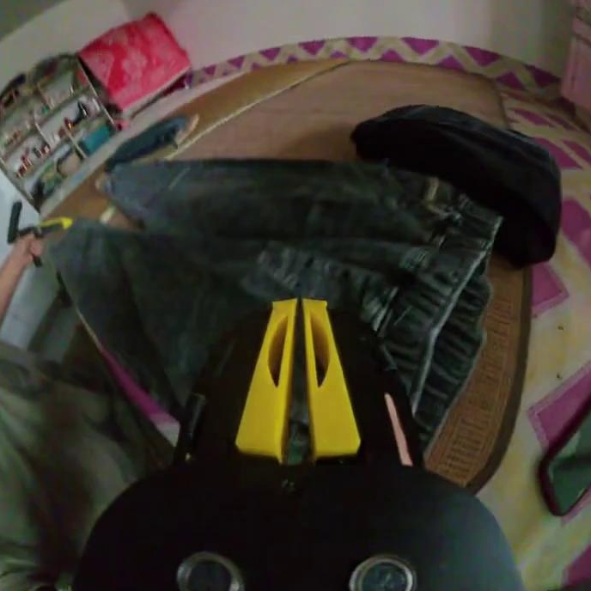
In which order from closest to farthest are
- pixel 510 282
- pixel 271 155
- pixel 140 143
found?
pixel 510 282, pixel 271 155, pixel 140 143

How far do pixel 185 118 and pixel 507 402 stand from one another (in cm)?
135.4

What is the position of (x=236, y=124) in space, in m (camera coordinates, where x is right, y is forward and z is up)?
(-0.226, 0.772, 0.648)

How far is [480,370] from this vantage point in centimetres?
23.5

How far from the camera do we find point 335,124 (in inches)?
24.13

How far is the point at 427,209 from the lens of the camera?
0.318m

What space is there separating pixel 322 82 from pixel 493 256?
1211 mm

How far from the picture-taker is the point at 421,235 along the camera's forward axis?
0.304 metres

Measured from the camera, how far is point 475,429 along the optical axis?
20.5cm

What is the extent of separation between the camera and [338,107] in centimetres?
69.1

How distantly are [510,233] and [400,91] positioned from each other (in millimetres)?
895

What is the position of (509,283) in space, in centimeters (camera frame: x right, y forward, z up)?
(32.1, 27.7, 2.0)

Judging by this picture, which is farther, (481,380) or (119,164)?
(119,164)

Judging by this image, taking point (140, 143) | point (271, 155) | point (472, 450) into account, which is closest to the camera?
point (472, 450)

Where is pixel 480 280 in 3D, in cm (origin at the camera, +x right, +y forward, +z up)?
(22.4, 24.2, 1.9)

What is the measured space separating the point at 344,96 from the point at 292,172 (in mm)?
652

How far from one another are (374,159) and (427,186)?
0.147 m

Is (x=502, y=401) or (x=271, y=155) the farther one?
(x=271, y=155)

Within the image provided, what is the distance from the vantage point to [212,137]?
0.749m

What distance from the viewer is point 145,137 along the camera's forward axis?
825mm

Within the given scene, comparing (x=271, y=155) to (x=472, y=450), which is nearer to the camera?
(x=472, y=450)

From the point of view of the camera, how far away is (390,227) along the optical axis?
1.072 feet

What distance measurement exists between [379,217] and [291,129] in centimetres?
51.6
